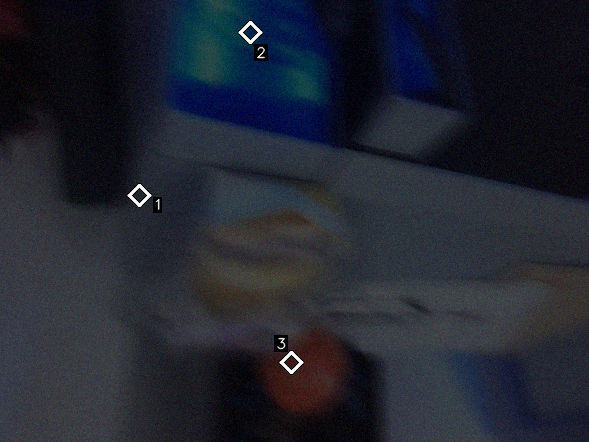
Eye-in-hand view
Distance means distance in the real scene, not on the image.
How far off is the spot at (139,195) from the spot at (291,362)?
0.226 m
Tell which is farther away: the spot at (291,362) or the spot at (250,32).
the spot at (291,362)
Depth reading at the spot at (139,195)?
0.264 m
